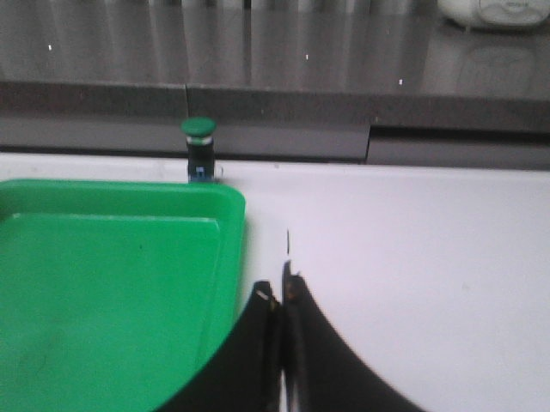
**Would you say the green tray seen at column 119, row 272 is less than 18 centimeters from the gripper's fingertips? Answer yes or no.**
no

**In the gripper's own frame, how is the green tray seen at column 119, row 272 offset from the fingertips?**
left by 13.3 centimeters, down by 11.4 centimeters, forward by 21.2 centimeters

